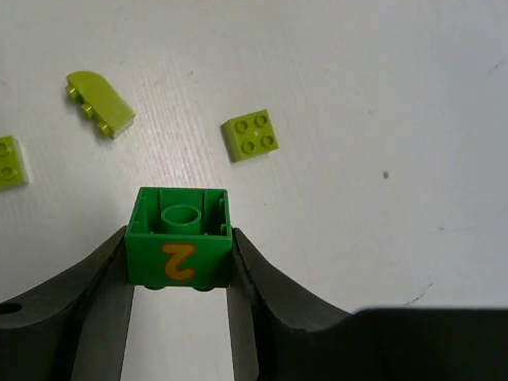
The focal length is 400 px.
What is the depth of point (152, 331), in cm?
29.6
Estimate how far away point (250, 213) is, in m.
0.317
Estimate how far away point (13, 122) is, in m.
0.282
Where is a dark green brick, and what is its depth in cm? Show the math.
Location: (179, 236)
Edges: (124, 237), (232, 240)
Span in pixels = √((232 - 124)² + (240 - 237)²) = 108 px
Actual span ≈ 3.2 cm
Distance from the camera = focal length · actual span / span in pixels = 400 · 3.2 / 108 = 11.9 cm
